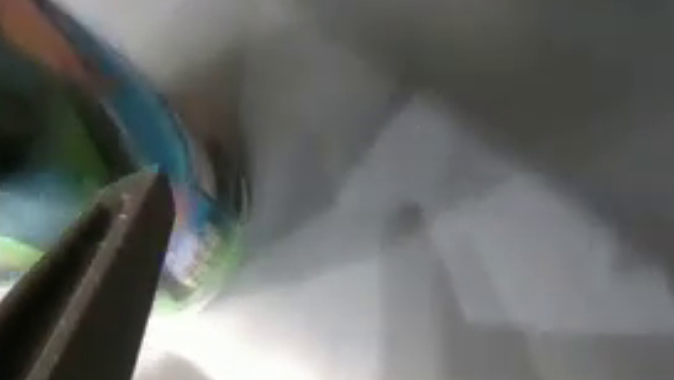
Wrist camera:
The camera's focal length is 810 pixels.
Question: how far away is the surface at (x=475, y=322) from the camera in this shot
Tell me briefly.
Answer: Depth: 8.9 inches.

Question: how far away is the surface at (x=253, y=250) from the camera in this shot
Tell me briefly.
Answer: Depth: 9.7 inches.

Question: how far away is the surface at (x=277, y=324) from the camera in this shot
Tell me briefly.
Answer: Depth: 9.3 inches.

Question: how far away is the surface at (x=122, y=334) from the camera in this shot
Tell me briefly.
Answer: Depth: 4.2 inches.

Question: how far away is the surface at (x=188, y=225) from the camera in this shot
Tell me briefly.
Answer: Depth: 7.9 inches.

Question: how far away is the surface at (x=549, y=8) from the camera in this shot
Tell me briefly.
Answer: Depth: 10.1 inches.

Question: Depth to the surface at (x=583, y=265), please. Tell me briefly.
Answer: 8.9 inches.

